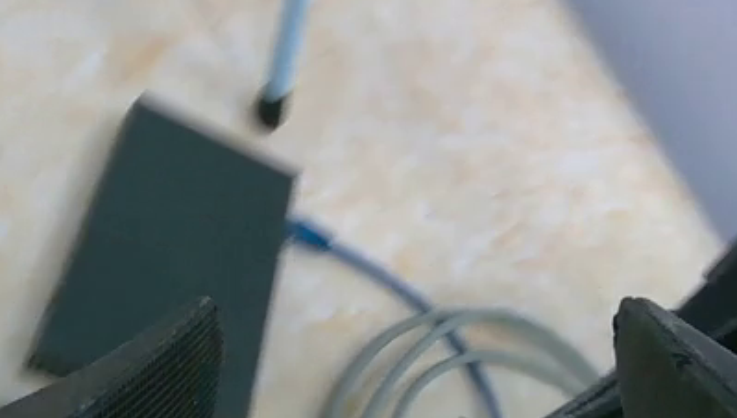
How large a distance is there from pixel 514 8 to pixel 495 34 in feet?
0.223

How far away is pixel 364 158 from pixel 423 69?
0.132 metres

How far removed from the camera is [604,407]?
23.6 centimetres

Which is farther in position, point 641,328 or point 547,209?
point 547,209

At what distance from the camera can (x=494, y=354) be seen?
1.712ft

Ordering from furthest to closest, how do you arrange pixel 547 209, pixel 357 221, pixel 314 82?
pixel 547 209 > pixel 314 82 > pixel 357 221

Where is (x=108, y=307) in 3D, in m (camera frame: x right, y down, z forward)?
(-0.117, 0.045, 0.368)

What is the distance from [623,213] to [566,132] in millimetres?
91

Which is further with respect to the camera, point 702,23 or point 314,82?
point 702,23

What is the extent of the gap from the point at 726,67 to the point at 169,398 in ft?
2.720

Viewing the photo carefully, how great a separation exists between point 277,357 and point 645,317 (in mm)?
325

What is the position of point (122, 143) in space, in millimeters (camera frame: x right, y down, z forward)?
(-125, -34, 418)

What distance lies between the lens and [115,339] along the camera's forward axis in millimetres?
362

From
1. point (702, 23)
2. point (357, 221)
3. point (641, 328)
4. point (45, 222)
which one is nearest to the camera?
point (641, 328)

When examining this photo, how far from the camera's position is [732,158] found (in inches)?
32.68

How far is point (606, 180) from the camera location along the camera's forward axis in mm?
726

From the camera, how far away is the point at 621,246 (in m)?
0.682

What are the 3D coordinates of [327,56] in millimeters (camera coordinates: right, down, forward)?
(-29, -112, 592)

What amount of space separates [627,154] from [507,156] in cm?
18.4

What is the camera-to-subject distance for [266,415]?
0.413m

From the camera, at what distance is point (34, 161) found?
0.415 metres

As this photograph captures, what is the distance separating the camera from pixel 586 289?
62.4cm

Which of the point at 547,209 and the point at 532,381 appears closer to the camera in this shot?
the point at 532,381
